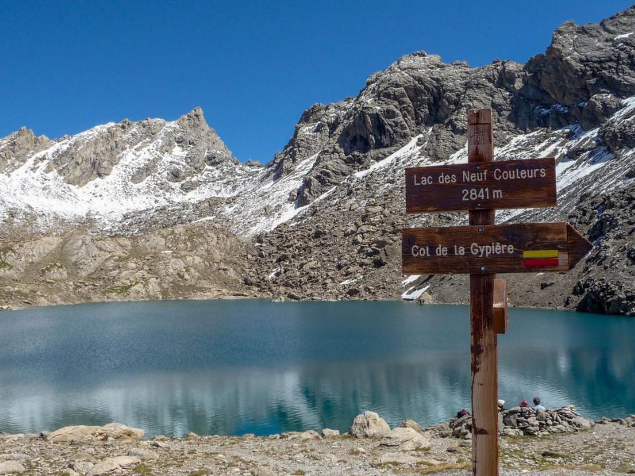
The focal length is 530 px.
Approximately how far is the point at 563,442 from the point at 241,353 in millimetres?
43109

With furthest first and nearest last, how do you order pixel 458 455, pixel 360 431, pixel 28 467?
pixel 360 431, pixel 458 455, pixel 28 467

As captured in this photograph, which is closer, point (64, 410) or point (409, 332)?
point (64, 410)

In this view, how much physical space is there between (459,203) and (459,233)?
51 cm

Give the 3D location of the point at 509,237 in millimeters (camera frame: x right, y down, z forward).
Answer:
(3037, -4, 8595)

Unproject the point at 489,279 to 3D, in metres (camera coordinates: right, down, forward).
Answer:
(2.73, 0.66, 8.63)

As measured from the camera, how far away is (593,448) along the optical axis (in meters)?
21.2

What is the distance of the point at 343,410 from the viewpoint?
3645 centimetres

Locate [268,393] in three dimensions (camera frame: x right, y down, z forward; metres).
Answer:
(-3.92, 12.28, 41.38)

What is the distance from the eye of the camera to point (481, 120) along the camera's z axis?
8979mm

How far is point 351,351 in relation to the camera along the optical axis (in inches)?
2412

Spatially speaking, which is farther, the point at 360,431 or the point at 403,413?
the point at 403,413

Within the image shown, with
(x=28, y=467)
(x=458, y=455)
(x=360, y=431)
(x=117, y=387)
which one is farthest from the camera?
(x=117, y=387)

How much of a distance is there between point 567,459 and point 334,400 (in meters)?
21.8

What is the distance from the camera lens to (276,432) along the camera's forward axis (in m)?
31.5

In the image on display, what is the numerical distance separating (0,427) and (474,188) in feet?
115

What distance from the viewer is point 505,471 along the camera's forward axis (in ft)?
55.9

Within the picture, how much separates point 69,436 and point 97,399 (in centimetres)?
1548

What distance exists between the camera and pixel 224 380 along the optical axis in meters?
45.7

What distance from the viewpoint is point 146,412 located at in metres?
35.7

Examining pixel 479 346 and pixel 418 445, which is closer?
pixel 479 346

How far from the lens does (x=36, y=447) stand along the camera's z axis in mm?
21600

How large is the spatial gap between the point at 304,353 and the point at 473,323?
53.3 metres
